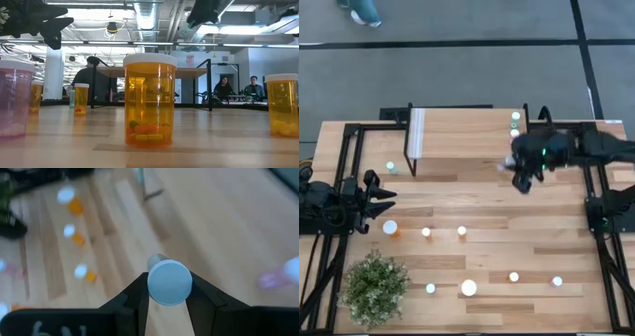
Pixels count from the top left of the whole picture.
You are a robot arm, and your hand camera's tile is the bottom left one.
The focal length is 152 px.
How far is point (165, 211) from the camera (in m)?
0.452
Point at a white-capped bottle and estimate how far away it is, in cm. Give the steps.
Location: (169, 282)
Endpoints: (170, 258), (170, 305)
Span in the image = 305 - 258 = 47 px
Physical span ~ 2.7 cm
Distance from the camera = focal length * physical span / span in the image = 152 * 2.7 / 47 = 8.7 cm
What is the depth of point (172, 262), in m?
0.086
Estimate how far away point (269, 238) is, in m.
0.238
